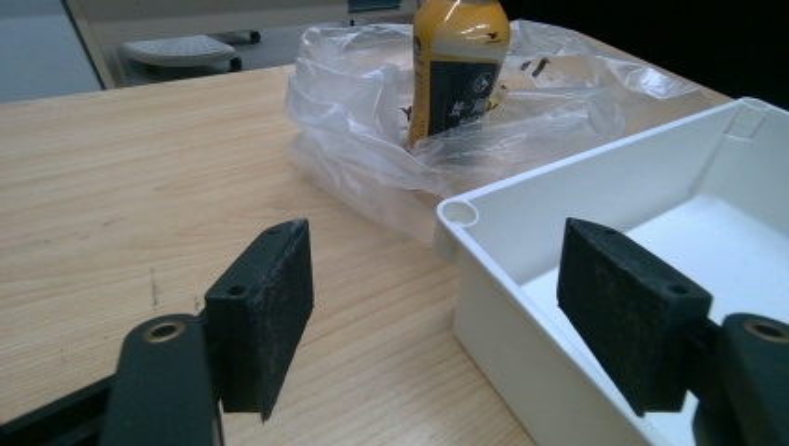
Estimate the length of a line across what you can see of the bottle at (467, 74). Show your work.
Physical size ≈ 4.9 cm
Edges: (415, 72), (497, 76)
Size in the image = √((497 - 415)² + (76 - 72)²) = 82 px
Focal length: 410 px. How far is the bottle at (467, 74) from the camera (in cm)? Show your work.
Depth = focal length · physical size / size in the image = 410 · 4.9 / 82 = 24.5 cm
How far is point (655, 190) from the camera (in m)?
0.294
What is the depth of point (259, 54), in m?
1.871
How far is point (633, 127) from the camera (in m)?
0.339
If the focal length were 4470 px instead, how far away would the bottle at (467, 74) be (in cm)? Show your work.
Depth = focal length · physical size / size in the image = 4470 · 4.9 / 82 = 267.1 cm
